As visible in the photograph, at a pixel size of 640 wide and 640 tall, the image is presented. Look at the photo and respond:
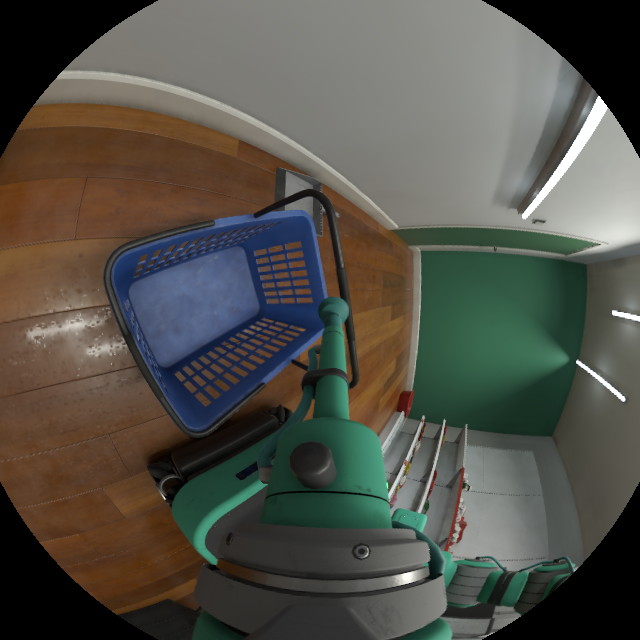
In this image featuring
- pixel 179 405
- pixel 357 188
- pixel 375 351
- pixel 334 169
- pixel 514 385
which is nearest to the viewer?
pixel 179 405

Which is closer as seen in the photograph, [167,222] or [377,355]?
[167,222]

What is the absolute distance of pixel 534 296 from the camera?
1692 millimetres

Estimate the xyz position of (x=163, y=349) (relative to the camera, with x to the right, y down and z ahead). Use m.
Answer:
(-0.361, 0.068, 0.404)

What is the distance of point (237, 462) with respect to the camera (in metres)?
0.39

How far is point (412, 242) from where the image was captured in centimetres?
209.1

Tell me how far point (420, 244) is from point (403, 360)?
4.523 ft

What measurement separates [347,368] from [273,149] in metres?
1.10

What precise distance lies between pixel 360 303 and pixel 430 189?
0.75m

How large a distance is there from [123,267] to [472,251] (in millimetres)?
2988

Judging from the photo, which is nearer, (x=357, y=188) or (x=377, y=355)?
(x=357, y=188)

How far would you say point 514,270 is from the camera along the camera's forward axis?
5.975 feet

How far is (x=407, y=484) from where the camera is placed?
153.6 centimetres

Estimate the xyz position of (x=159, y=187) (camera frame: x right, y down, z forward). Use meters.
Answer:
(-0.375, -0.310, 0.338)

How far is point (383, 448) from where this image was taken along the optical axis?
1769mm

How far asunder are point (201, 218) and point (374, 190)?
849 millimetres

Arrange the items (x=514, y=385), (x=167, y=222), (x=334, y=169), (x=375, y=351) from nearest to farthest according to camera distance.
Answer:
1. (x=167, y=222)
2. (x=334, y=169)
3. (x=375, y=351)
4. (x=514, y=385)

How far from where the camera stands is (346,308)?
0.743ft

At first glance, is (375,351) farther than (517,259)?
No

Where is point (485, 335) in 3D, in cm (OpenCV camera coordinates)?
(207.6, 19.4, 215.1)

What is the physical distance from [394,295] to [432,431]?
2091 millimetres

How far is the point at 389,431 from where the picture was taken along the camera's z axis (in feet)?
6.72

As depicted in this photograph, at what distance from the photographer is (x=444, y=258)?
2349 millimetres
